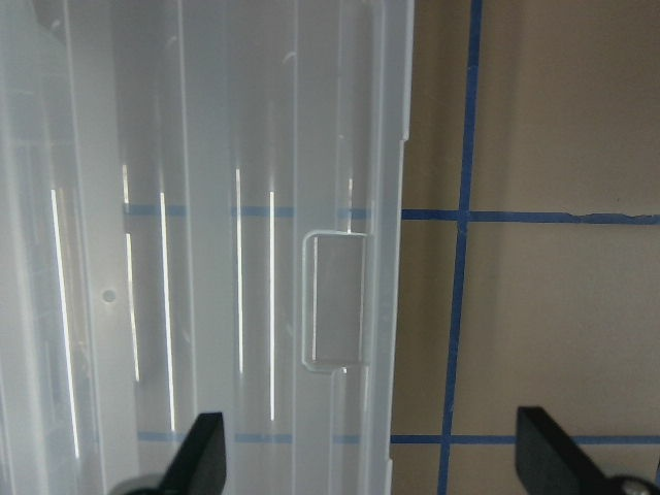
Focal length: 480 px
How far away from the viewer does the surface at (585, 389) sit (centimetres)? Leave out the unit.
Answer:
50.3
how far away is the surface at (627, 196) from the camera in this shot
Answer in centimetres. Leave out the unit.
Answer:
46.4
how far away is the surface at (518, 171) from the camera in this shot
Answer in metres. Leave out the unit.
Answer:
0.457
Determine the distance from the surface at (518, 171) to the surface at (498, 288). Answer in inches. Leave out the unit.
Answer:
4.5
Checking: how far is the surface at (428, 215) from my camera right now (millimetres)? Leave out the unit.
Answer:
463
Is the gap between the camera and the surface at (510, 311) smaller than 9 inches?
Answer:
no
